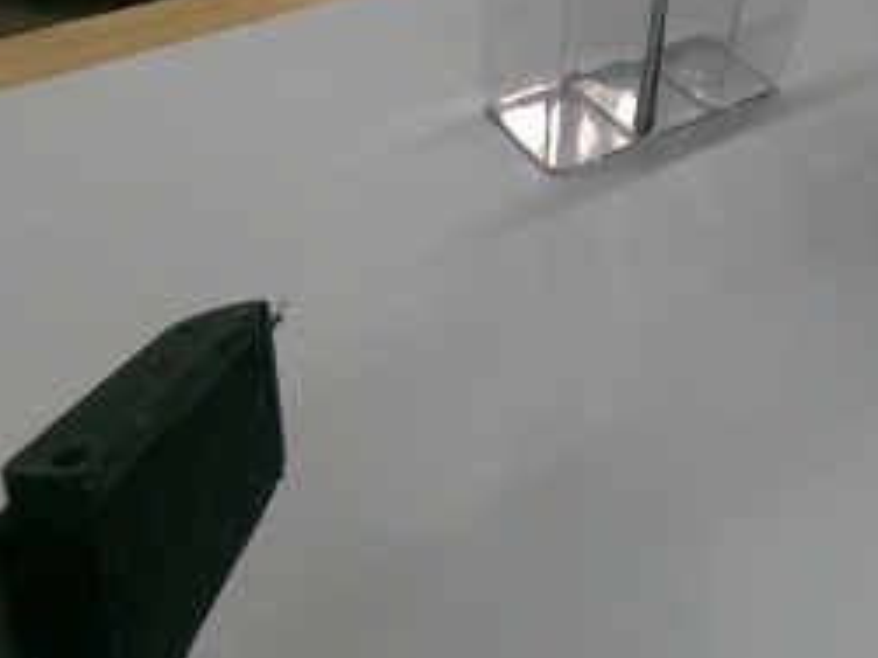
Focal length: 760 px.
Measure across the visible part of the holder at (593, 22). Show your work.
Actual span ≈ 13.1 cm
Edge pixels: (484, 22), (795, 22)
Span in pixels = 795 − 484 = 311 px
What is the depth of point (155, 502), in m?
0.067
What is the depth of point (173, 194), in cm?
29.3
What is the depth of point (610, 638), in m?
0.182
